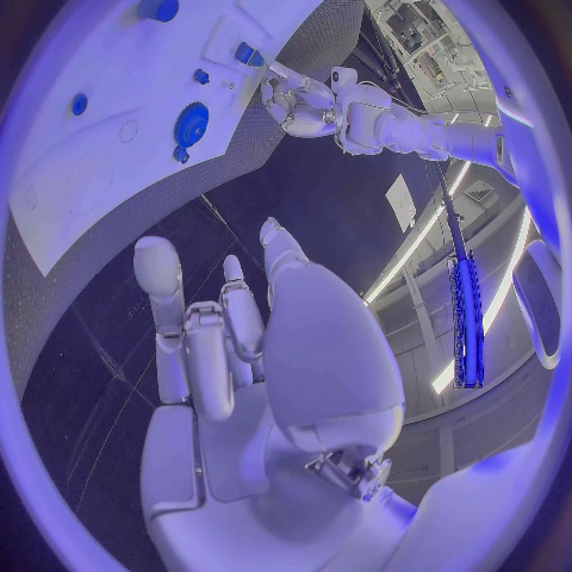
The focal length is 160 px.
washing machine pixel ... Not in view.
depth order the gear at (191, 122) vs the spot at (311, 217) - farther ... The spot at (311, 217).
